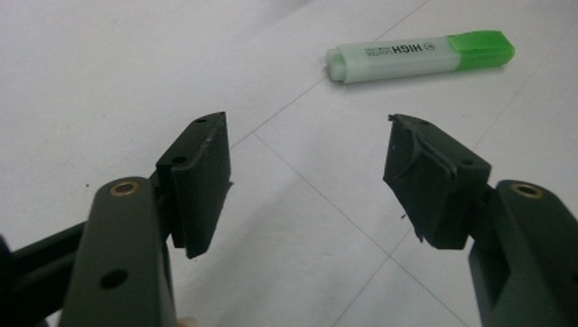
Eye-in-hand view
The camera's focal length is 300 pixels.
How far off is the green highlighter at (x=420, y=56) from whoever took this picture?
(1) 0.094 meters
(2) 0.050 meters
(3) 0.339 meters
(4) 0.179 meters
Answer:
4
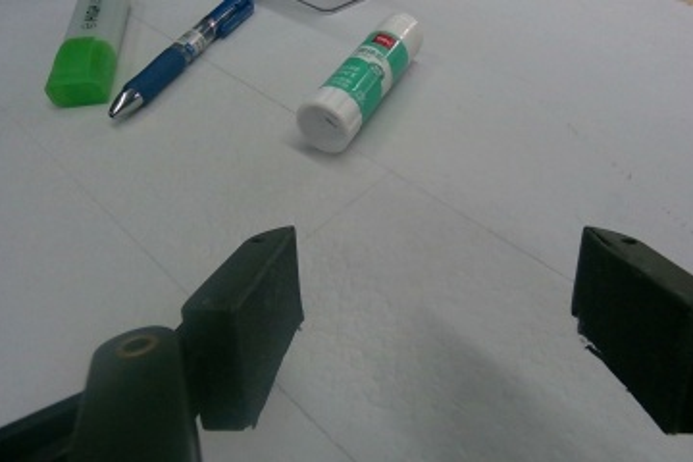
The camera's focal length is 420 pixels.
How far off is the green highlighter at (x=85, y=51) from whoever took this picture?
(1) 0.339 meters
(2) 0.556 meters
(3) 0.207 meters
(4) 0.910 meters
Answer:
3
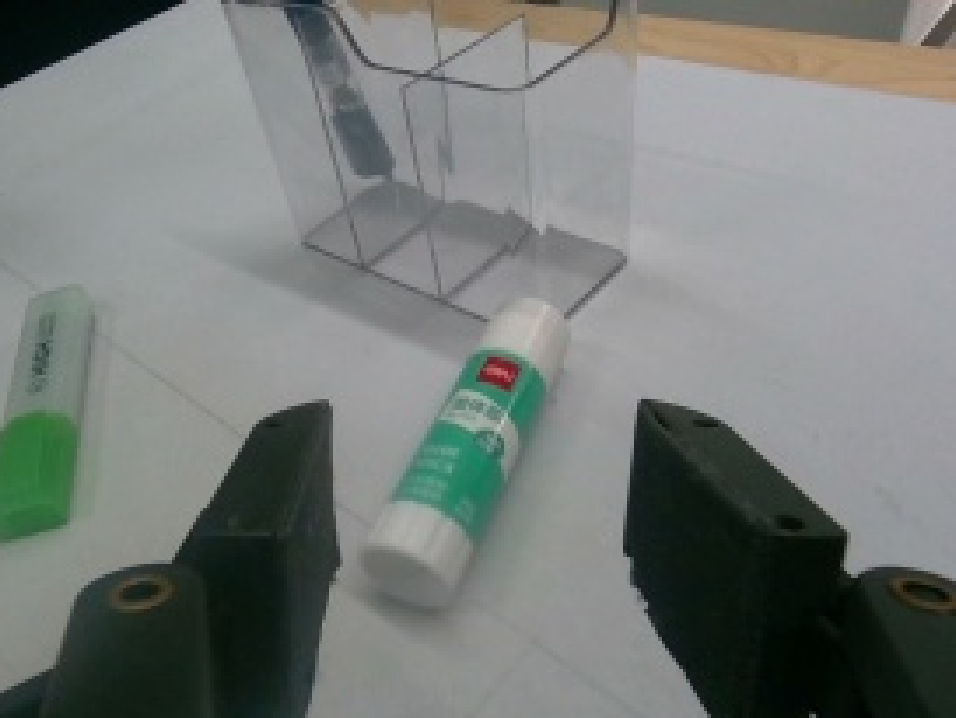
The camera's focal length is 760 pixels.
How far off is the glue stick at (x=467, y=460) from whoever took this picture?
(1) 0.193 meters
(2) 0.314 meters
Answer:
1
